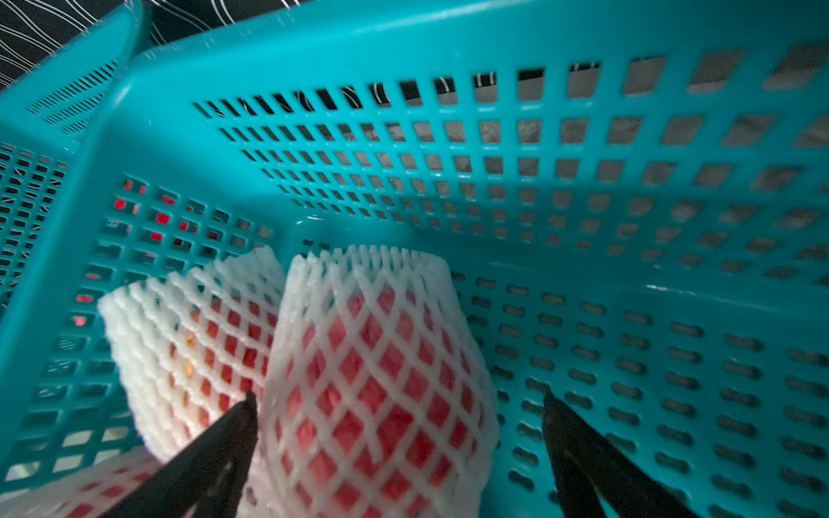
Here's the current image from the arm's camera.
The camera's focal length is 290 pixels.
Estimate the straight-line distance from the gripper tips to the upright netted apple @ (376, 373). The upright netted apple @ (376, 373) is 2.4 centimeters away.
